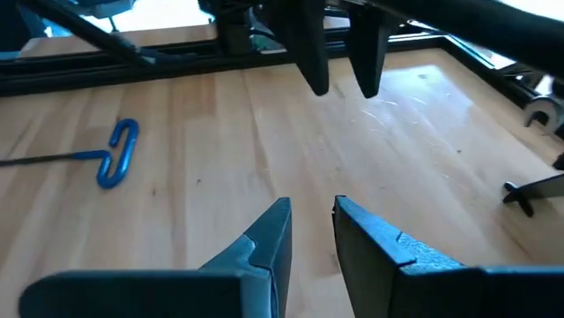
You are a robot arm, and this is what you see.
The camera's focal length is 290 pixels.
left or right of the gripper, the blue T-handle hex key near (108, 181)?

left

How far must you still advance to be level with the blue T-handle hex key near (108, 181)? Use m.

approx. 0.168 m

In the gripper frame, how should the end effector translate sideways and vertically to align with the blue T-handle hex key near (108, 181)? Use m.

left 0.194 m and down 0.067 m

